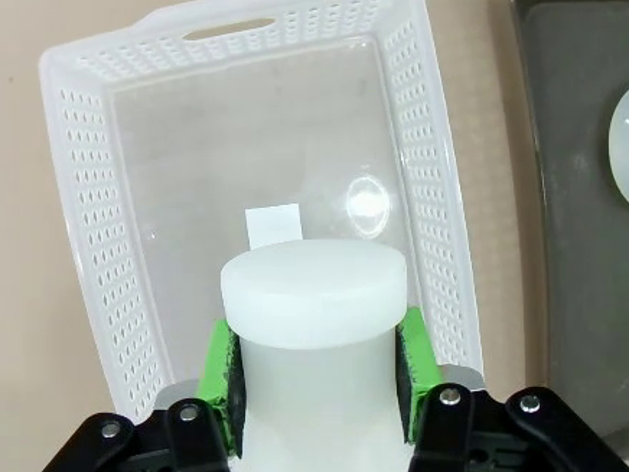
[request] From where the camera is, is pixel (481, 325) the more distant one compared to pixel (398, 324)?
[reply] Yes
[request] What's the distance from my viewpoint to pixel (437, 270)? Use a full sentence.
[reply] Pixel (437, 270) appears at a camera distance of 31.3 cm.
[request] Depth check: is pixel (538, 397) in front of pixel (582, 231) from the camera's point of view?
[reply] Yes
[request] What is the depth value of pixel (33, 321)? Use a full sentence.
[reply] The camera's distance to pixel (33, 321) comes out to 34.0 cm.
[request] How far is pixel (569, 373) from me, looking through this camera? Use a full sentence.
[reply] Relative to the camera, pixel (569, 373) sits at a depth of 36.7 cm.
